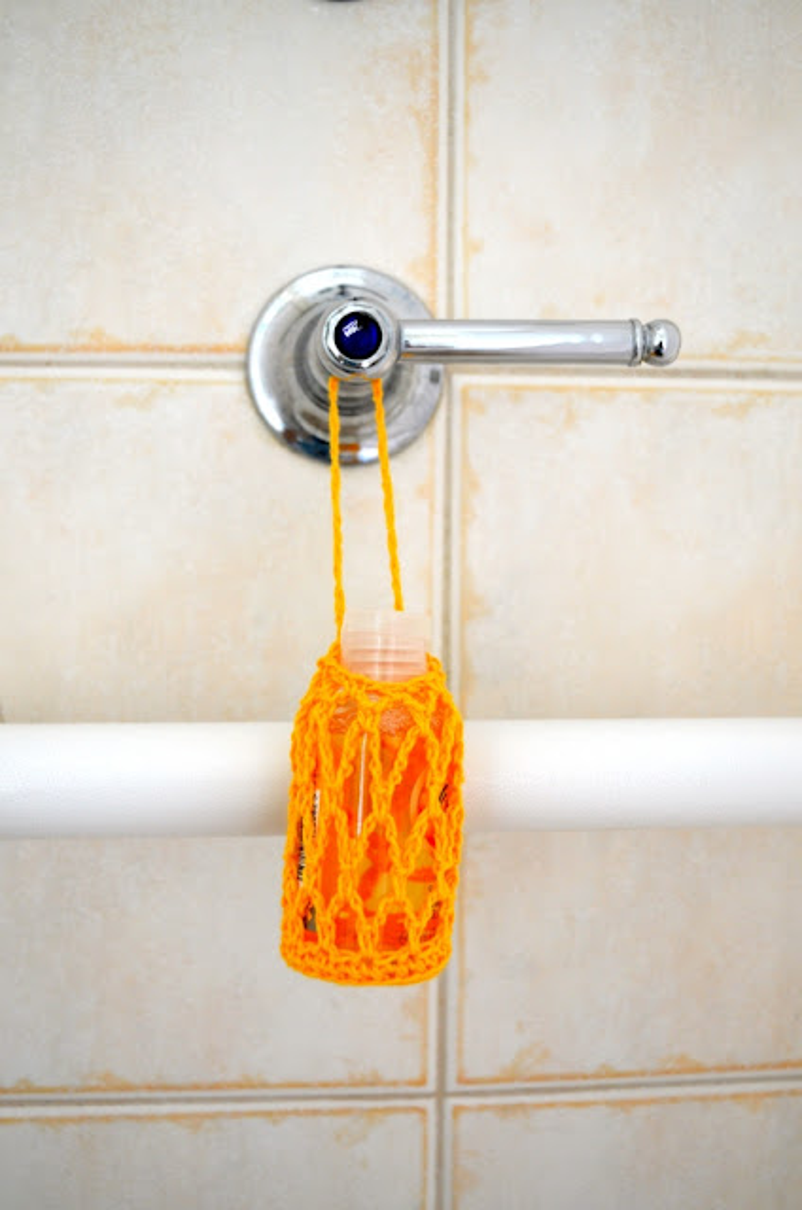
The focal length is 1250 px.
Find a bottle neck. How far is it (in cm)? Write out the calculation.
Pixel: (384, 643)
Edge pixels: (341, 638), (424, 649)
Size in pixels = √((424 - 341)² + (649 - 638)²) = 84 px
Actual size ≈ 2.4 cm
Depth = focal length · actual size / size in pixels = 1250 · 2.4 / 84 = 35.7 cm
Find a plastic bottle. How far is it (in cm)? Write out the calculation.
Pixel: (383, 662)
Edge pixels: (383, 613), (383, 946)
Size in pixels = 946 - 613 = 333 px
Actual size ≈ 9.6 cm
Depth = focal length · actual size / size in pixels = 1250 · 9.6 / 333 = 36.0 cm
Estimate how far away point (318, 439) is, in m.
0.454
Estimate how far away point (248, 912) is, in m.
0.468
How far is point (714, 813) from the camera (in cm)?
37.8
